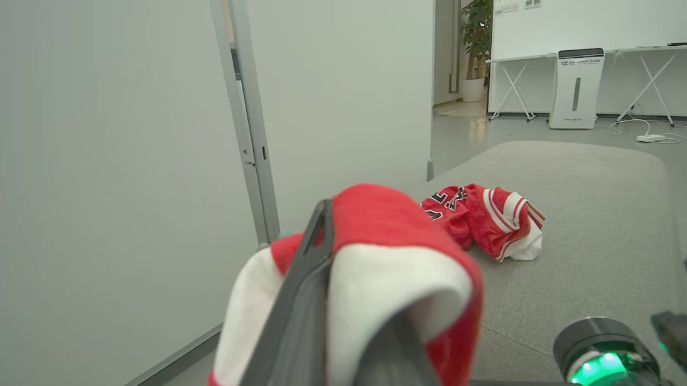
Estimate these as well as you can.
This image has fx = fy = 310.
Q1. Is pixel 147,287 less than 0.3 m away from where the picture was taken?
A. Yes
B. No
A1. B.

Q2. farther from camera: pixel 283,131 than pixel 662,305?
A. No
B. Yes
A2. B.

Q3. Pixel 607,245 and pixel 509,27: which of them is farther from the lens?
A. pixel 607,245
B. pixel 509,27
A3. B.

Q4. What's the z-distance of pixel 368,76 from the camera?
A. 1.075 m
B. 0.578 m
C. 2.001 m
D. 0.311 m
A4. A.

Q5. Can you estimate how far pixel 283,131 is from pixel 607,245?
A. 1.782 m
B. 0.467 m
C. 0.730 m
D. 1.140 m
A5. C.

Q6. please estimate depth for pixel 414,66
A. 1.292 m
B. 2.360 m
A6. A.

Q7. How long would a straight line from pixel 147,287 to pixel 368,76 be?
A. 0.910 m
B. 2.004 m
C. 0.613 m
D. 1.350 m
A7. A.

